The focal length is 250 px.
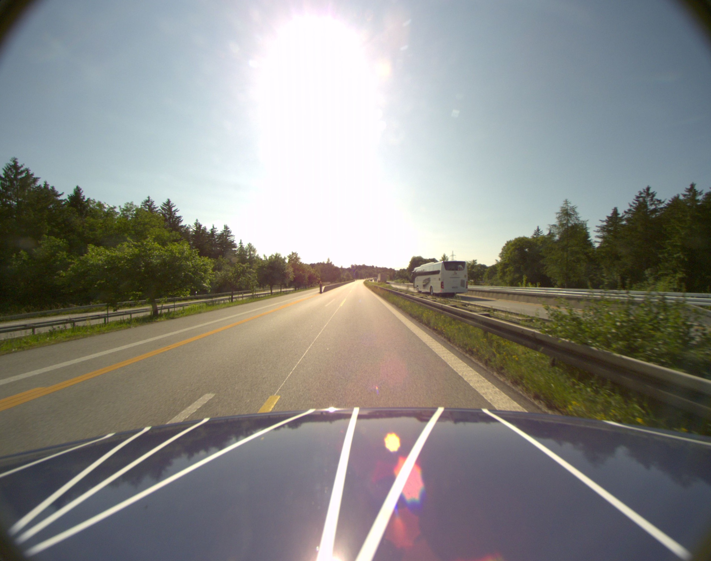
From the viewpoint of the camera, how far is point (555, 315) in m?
12.5

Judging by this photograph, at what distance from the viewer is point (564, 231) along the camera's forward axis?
24.5 meters

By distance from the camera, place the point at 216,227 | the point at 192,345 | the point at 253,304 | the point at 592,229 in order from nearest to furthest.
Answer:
the point at 192,345, the point at 253,304, the point at 592,229, the point at 216,227

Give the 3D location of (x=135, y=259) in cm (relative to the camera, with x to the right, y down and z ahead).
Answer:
(-1079, -116, 1219)

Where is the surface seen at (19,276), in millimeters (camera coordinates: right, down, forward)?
(-35536, -743, 26251)

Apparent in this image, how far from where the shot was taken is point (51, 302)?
25710 mm

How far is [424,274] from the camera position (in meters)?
29.7

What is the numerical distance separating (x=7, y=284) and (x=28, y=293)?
342 inches

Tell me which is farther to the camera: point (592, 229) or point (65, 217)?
point (65, 217)

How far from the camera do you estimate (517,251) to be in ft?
233

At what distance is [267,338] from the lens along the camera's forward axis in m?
7.37

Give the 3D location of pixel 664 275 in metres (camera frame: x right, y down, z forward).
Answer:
(52.13, -1.23, 42.31)

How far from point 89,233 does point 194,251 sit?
37143 millimetres

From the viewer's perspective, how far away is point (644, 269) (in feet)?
174

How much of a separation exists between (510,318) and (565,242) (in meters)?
19.3

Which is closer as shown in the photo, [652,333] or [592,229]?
[652,333]

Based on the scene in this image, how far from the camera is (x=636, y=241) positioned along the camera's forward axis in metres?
52.4

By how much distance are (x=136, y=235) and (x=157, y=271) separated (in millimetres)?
35549

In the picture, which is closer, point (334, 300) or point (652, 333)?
point (652, 333)

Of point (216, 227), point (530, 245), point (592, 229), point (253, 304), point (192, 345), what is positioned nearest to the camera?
point (192, 345)

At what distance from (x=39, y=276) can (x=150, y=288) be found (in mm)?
25899

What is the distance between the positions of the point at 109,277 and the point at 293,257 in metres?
37.6

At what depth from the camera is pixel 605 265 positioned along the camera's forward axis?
2433 inches
